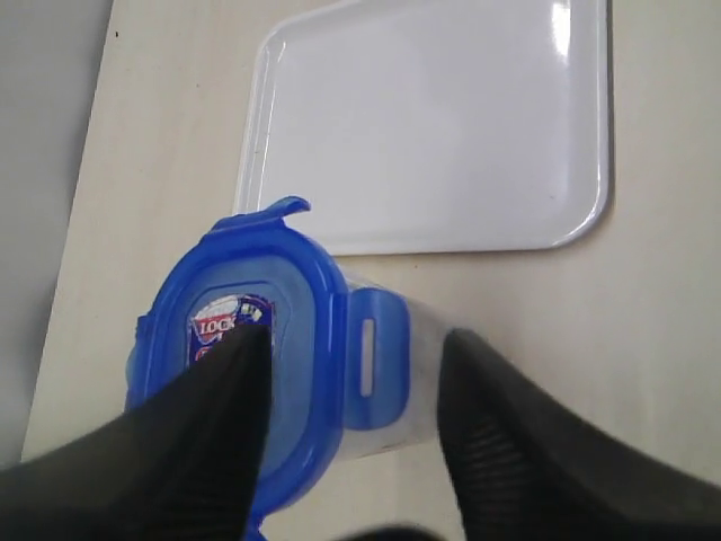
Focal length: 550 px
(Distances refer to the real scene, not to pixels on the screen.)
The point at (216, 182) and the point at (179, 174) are 5.1 centimeters apart.
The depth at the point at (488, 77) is 33.9 centimeters.
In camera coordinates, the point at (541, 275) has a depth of 29.5 centimeters.
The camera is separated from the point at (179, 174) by 48.7 centimeters.
